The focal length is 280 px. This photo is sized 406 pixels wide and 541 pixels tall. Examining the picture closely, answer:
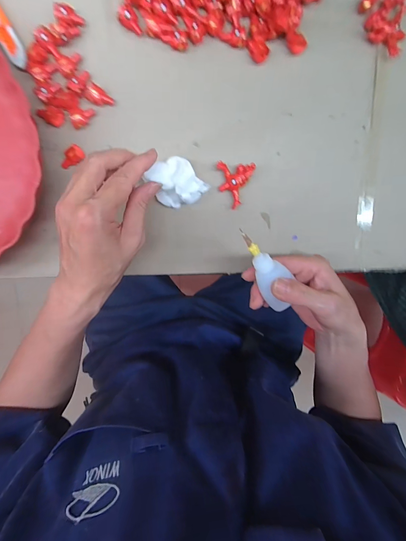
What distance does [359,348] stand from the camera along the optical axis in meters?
0.303

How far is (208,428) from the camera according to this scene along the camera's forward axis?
9.22 inches

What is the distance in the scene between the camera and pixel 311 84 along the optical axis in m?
0.301

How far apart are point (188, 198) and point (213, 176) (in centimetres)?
4.5

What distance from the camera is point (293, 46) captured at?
282 millimetres

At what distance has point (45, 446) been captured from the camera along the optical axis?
238 mm

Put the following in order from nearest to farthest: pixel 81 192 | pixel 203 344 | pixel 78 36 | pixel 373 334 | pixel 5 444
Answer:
1. pixel 81 192
2. pixel 5 444
3. pixel 78 36
4. pixel 203 344
5. pixel 373 334

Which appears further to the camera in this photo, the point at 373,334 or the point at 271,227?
the point at 373,334

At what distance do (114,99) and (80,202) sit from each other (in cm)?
15.3

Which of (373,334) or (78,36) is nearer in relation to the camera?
(78,36)

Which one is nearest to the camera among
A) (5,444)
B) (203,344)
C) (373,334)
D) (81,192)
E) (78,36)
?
(81,192)

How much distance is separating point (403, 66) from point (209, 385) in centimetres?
67.2

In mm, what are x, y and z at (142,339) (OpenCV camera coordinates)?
(-94, 107, 434)

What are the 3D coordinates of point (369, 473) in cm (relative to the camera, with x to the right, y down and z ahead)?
(14.2, 17.3, 23.9)

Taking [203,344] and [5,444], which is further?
[203,344]

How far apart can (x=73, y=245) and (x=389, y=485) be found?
1.046ft

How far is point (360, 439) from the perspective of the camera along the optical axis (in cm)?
28.6

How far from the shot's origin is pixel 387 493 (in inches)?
8.68

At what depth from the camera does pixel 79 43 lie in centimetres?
28.0

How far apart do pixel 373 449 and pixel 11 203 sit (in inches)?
17.62

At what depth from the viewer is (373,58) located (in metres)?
0.297

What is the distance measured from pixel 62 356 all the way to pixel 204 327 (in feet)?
0.714

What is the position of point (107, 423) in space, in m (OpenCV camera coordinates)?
(-0.080, 0.129, 0.236)
